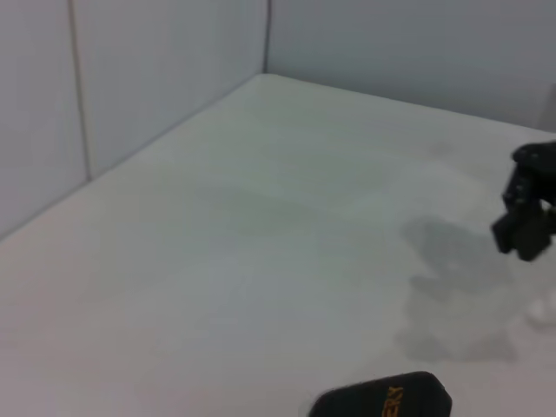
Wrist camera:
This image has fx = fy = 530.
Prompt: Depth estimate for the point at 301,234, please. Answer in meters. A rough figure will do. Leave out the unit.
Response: 0.41

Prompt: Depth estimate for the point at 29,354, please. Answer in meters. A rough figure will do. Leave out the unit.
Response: 0.29

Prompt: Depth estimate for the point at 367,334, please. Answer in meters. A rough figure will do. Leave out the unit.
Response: 0.33

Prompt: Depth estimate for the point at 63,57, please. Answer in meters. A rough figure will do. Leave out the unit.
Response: 0.38

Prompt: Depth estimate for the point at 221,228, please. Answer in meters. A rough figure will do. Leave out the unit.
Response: 0.40

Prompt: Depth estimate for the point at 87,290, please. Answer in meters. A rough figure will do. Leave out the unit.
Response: 0.33

